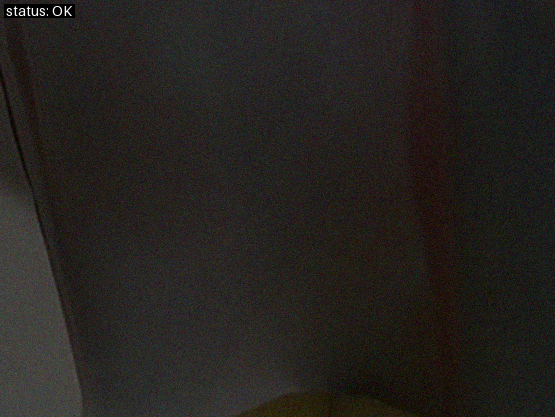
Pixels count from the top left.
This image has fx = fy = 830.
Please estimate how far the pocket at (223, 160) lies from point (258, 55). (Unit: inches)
0.6 inches.
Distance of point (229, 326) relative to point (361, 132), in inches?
1.4 inches.
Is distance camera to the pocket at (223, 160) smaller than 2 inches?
No.
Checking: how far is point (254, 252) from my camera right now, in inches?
3.9 inches.
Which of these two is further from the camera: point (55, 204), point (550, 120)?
Point (55, 204).
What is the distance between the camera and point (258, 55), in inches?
3.4 inches.
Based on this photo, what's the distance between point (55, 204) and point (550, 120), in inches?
2.8 inches.
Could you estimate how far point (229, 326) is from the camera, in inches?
4.2 inches.
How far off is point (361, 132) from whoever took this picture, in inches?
3.3 inches.
